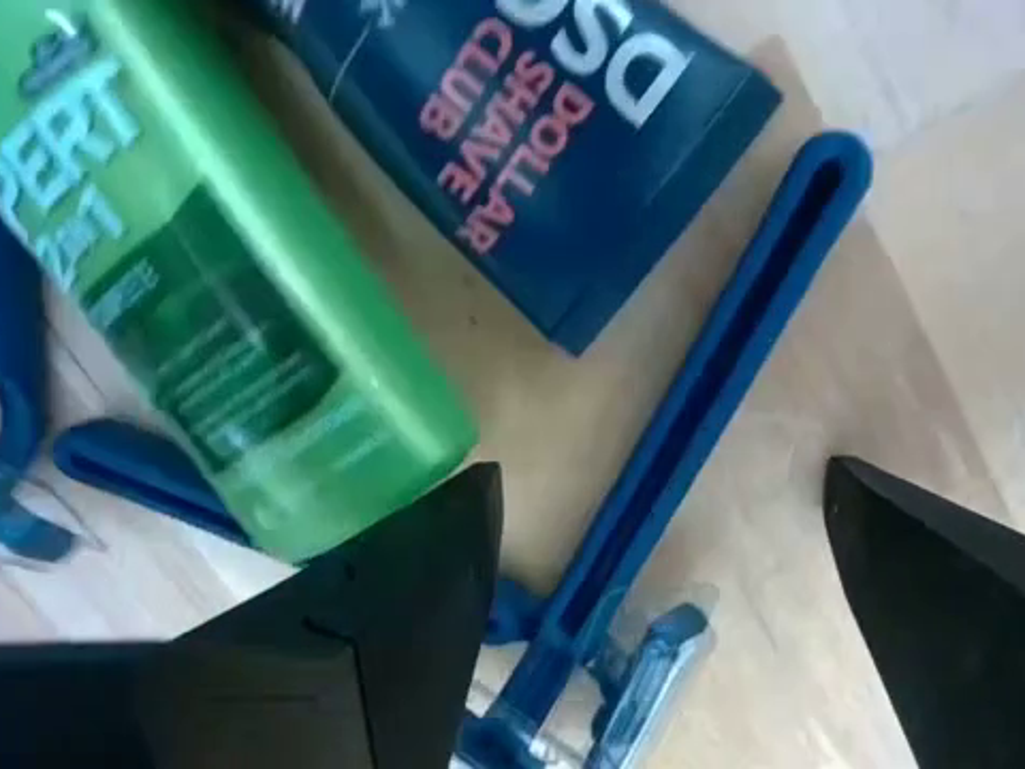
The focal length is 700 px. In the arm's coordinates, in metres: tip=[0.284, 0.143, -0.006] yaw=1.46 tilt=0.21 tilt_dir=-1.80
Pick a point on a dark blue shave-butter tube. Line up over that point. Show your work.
Dark blue shave-butter tube: at (558, 118)
Where the gripper would land: (681, 499)
Gap right in the image ≈ -0.015 m
Gap up in the image ≈ 0.055 m
Image right, in the arm's axes = (cos(yaw), sin(yaw)) = (cos(1.46), sin(1.46)) = (0.111, 0.994)
Image up, in the arm's axes = (-sin(yaw), cos(yaw)) = (-0.994, 0.111)
Move = gap right * image right + gap up * image up = -0.015 * (0.111, 0.994) + 0.055 * (-0.994, 0.111) = (-0.056, -0.009) m
Target = tip + move = (0.284, 0.143) + (-0.056, -0.009) = (0.228, 0.134) m
Distance to move = sqrt((-0.056)^2 + (-0.009)^2) = 0.057 m
Lined up already (within 0.02 m)? 0.057 >= 0.02, so no
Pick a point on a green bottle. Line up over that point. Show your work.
Green bottle: at (107, 129)
Where the gripper would land: (681, 499)
Gap right in the image ≈ -0.065 m
Gap up in the image ≈ 0.054 m
Image right, in the arm's axes = (cos(yaw), sin(yaw)) = (cos(1.46), sin(1.46)) = (0.111, 0.994)
Image up, in the arm's axes = (-sin(yaw), cos(yaw)) = (-0.994, 0.111)
Move = gap right * image right + gap up * image up = -0.065 * (0.111, 0.994) + 0.054 * (-0.994, 0.111) = (-0.061, -0.059) m
Target = tip + move = (0.284, 0.143) + (-0.061, -0.059) = (0.223, 0.084) m
Distance to move = sqrt((-0.061)^2 + (-0.059)^2) = 0.085 m
Lined up already (within 0.02 m)? 0.085 >= 0.02, so no
